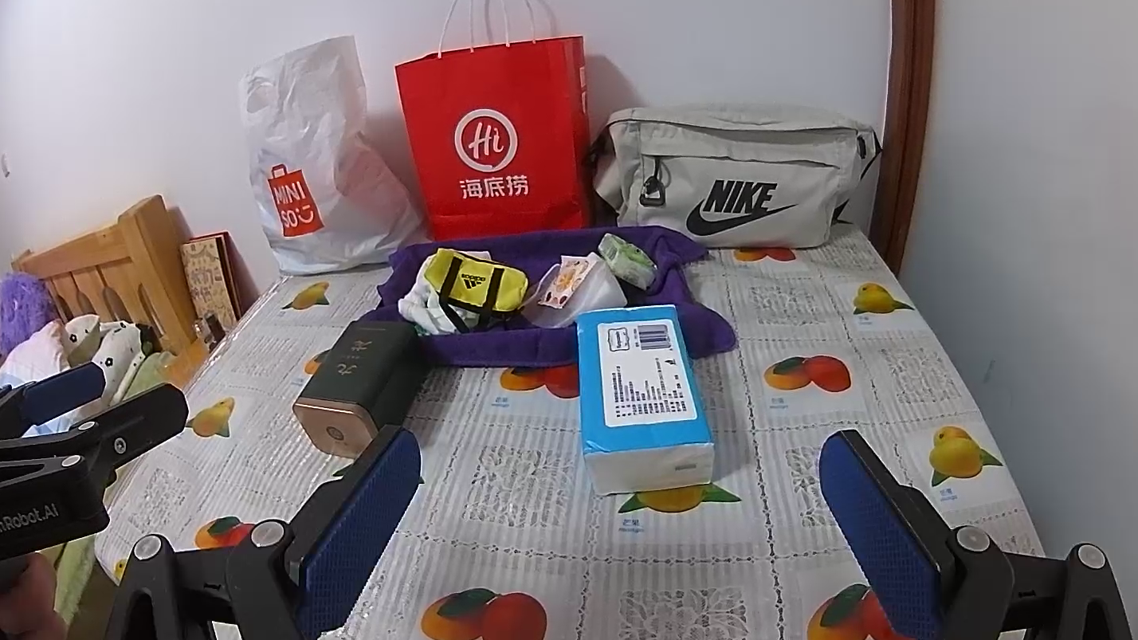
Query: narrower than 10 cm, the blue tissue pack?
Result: yep
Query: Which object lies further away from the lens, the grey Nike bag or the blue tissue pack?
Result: The grey Nike bag is the farther one.
